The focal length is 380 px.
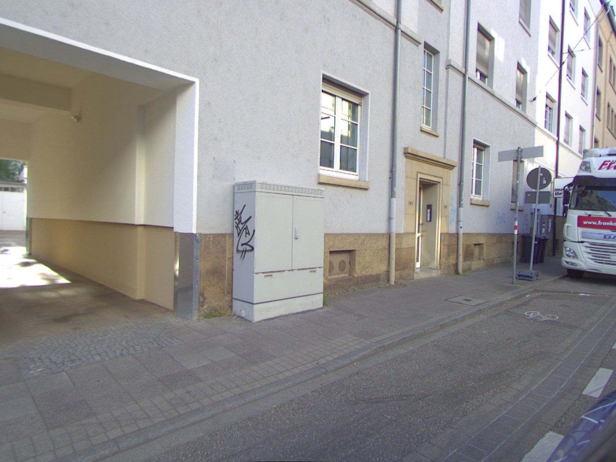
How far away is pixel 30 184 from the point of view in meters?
11.9

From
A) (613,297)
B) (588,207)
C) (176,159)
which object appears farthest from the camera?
(588,207)

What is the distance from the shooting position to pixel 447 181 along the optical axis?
1045cm

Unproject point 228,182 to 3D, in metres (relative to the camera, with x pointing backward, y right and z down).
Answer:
(-5.42, -1.13, -0.67)

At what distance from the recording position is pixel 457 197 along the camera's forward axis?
10.9m

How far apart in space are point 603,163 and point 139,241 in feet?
39.5

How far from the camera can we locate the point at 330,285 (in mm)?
7038

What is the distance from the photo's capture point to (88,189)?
25.6 ft

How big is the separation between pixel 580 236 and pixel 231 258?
10373 millimetres

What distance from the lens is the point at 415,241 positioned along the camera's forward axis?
36.8ft

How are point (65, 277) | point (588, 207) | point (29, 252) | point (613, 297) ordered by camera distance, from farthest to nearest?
point (29, 252) > point (588, 207) > point (613, 297) > point (65, 277)

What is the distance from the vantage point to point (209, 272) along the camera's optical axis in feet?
17.0

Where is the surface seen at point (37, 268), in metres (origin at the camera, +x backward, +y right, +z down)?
(-8.93, -6.56, 0.87)

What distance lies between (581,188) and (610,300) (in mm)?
3976

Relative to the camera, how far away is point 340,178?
7.08 metres

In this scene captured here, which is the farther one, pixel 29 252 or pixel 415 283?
pixel 29 252

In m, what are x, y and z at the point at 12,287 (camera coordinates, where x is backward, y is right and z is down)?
(-6.54, -5.26, 0.97)

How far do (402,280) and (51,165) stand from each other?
9.64 meters

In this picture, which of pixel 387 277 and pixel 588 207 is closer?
pixel 387 277

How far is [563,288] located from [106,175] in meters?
10.2

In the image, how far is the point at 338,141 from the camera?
740cm

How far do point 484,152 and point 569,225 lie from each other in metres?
3.20

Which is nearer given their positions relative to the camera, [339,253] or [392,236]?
[339,253]
